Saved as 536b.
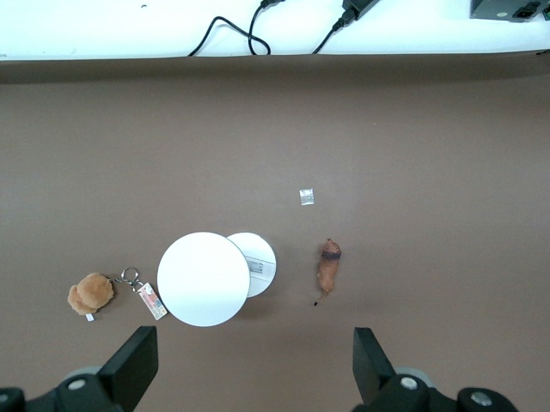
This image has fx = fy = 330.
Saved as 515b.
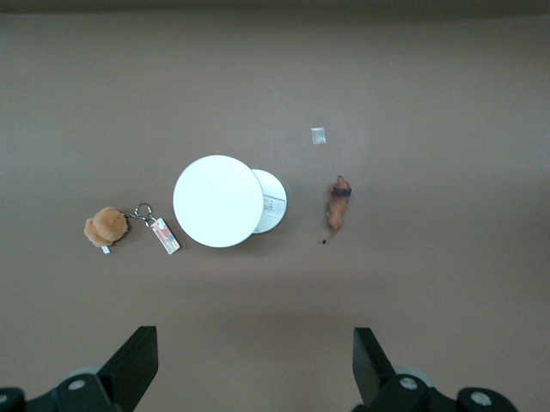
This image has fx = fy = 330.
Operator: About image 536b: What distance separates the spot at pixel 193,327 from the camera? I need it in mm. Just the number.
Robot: 634
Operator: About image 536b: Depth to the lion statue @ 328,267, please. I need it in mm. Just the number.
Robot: 585
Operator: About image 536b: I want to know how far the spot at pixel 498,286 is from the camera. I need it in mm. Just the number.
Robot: 623
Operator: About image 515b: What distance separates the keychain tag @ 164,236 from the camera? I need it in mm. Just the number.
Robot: 657
